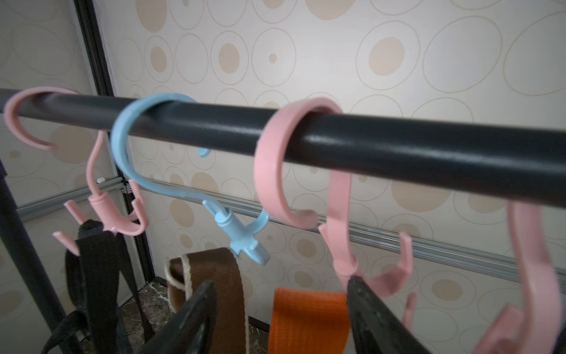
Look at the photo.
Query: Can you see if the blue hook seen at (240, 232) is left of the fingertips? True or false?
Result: true
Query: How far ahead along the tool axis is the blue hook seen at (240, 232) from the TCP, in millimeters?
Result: ~46 millimeters
